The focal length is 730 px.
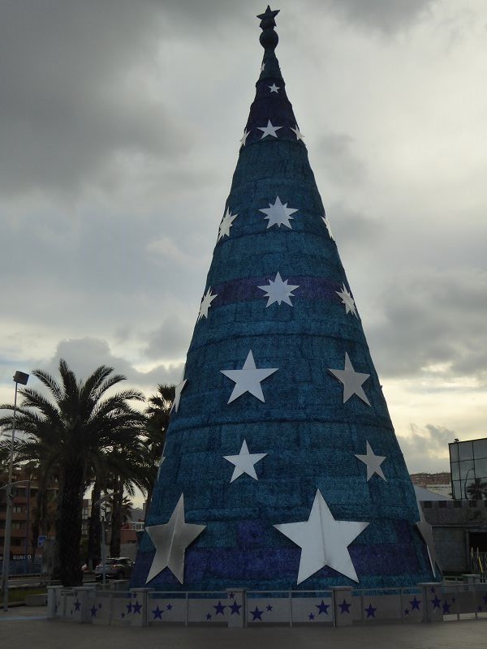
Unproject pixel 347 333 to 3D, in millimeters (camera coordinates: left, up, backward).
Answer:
(-3213, -263, -22453)

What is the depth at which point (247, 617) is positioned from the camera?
1703cm

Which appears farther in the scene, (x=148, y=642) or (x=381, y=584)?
(x=381, y=584)

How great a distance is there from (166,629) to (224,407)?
643 cm

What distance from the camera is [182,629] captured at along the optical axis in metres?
16.7

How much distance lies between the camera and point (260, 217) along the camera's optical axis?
77.8 feet

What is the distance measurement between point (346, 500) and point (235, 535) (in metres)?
3.11

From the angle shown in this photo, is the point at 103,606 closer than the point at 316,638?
No

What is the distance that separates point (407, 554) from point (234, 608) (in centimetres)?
565

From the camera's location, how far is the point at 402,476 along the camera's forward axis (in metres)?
21.7

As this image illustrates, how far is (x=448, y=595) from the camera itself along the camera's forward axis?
18.6m

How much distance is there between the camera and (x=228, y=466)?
20.1 meters

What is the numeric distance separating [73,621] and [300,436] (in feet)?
25.4

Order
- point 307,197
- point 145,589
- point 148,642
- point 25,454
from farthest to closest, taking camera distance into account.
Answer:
point 25,454
point 307,197
point 145,589
point 148,642

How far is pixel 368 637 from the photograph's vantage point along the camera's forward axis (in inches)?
574

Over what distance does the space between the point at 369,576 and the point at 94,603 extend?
23.5ft

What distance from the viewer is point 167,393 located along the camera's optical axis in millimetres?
50719

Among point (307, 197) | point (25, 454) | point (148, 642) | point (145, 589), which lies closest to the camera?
point (148, 642)

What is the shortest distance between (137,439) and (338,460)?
16.7 m

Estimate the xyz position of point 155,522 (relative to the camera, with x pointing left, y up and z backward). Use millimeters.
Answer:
(2548, -5719, -21094)

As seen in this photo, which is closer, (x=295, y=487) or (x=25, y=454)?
(x=295, y=487)

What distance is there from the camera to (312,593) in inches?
715

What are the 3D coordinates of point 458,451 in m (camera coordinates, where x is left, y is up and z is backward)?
(-18.66, -11.04, -63.38)
